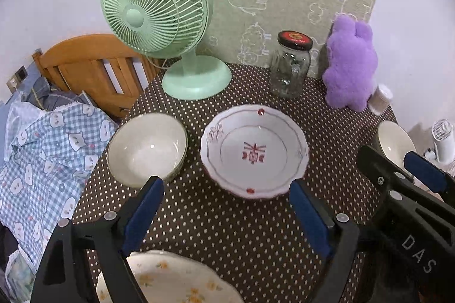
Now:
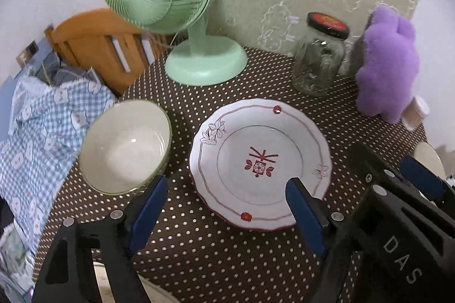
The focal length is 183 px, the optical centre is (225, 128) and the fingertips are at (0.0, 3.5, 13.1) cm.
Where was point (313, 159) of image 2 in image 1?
[294, 146]
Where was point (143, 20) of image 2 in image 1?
[151, 48]
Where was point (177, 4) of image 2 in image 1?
[180, 32]
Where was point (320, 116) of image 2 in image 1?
[295, 113]
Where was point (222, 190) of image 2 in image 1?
[228, 174]
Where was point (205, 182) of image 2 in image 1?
[215, 170]
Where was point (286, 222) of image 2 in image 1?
[281, 191]
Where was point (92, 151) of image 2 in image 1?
[117, 158]
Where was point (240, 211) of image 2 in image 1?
[245, 187]
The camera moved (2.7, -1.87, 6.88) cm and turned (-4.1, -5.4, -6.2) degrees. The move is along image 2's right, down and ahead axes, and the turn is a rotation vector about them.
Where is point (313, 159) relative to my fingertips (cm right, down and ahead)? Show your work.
In image 1: (294, 146)
Lens distortion: too large to triangulate
Estimated depth ≈ 21.3 cm
Right of the camera ≈ 11.3 cm
Down from the camera ≈ 4.1 cm
Offset = (right, down, depth) - fingertips = (11.3, 4.1, 21.3) - (0.0, 3.5, 13.1) = (11.3, 0.6, 8.2) cm
Would closing now pinch that exact spot? no
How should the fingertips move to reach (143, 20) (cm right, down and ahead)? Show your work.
In image 1: (151, 48)
Lens distortion: too large to triangulate
Estimated depth ≈ 20.0 cm
Right of the camera ≈ -11.1 cm
Down from the camera ≈ -14.7 cm
Offset = (right, down, depth) - fingertips = (-11.1, -14.7, 20.0) - (0.0, 3.5, 13.1) = (-11.1, -18.2, 6.9) cm
Would closing now pinch that exact spot? no
